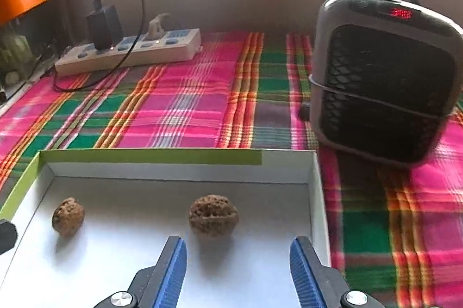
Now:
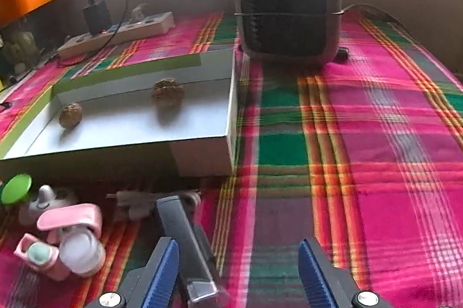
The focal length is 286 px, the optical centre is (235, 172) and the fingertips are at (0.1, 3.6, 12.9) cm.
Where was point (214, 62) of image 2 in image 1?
[282, 161]
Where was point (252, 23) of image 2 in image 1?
[335, 104]
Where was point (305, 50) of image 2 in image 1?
[398, 152]
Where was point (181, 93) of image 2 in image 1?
[234, 220]
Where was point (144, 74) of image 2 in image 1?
[173, 164]
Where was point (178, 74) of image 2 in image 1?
[226, 173]
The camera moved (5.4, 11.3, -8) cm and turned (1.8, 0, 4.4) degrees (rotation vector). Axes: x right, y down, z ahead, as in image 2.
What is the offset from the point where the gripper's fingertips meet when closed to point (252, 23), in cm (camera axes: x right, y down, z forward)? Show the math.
In image 1: (335, 104)
Lens distortion: too large to triangulate
Depth by eye ≈ 28.4 cm
Right of the camera ≈ 1.9 cm
Down from the camera ≈ -16.4 cm
From the fingertips = (right, down, depth) - fingertips = (1.9, -16.4, 28.4) - (0.1, 3.6, 12.9) = (1.8, -20.0, 15.5) cm
Between the fingers? no
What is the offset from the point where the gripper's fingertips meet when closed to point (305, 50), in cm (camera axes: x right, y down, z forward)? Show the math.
In image 1: (398, 152)
Lens distortion: too large to triangulate
Depth by eye ≈ 28.1 cm
Right of the camera ≈ 7.5 cm
Down from the camera ≈ -13.2 cm
From the fingertips = (right, down, depth) - fingertips = (7.5, -13.2, 28.1) - (0.1, 3.6, 12.9) = (7.4, -16.8, 15.2) cm
Between the fingers? no
